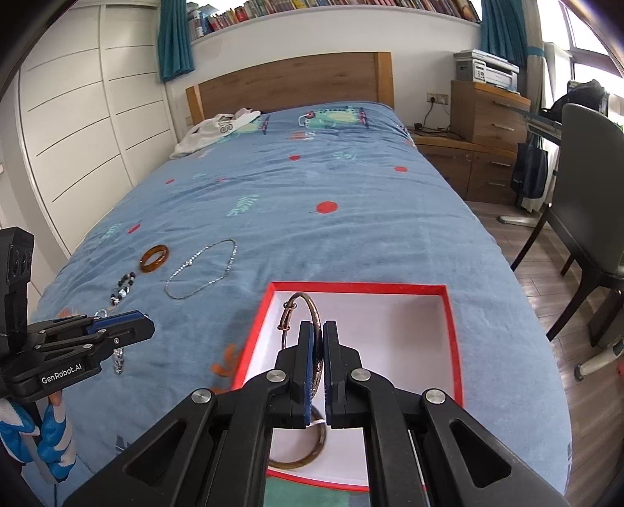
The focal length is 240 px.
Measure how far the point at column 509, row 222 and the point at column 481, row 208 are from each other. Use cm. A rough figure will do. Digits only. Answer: 23
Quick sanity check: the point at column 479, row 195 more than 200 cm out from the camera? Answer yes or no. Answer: no
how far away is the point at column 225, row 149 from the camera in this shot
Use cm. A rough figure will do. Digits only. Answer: 104
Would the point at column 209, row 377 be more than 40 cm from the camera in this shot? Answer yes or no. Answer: no
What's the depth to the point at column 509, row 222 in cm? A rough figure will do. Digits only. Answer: 119
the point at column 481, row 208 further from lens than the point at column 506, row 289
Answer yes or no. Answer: yes
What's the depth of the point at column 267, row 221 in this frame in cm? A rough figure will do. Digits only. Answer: 46
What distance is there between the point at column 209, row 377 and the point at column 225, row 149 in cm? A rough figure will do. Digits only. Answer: 113
